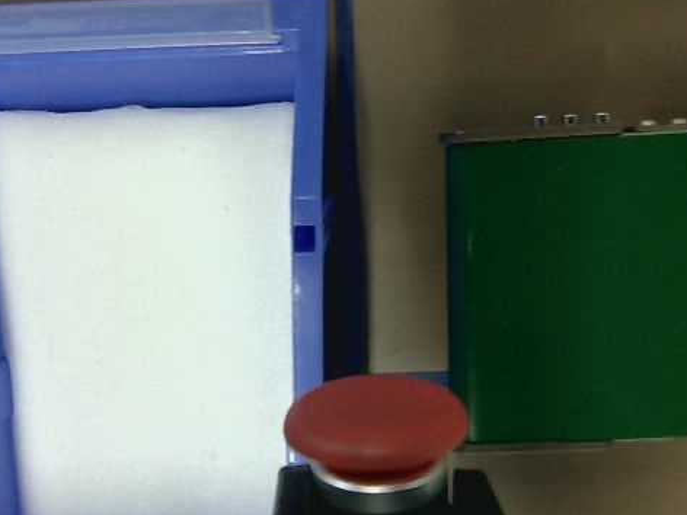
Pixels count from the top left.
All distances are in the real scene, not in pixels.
d(the point at x=137, y=287, the point at x=121, y=367)	5 centimetres
d(the point at x=543, y=255, the point at x=655, y=328)	7 centimetres
d(the point at x=50, y=412, the point at x=350, y=319)	18 centimetres
the point at x=390, y=6 distance from viewpoint	37 centimetres
depth order the point at x=121, y=367 vs the point at x=543, y=255 - farther	The point at x=121, y=367
the point at x=655, y=328 camera depth	33 centimetres
the point at x=137, y=287 distance to camera	37 centimetres
sensor-to-point at x=350, y=319 distance	40 centimetres
